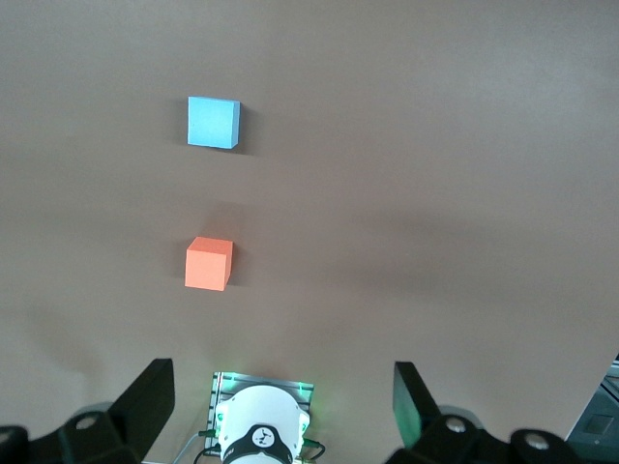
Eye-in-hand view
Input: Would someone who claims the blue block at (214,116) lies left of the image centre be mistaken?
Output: no
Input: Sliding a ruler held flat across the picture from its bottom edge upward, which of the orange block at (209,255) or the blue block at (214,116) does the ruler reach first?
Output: the orange block
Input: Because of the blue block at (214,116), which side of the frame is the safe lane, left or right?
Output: right
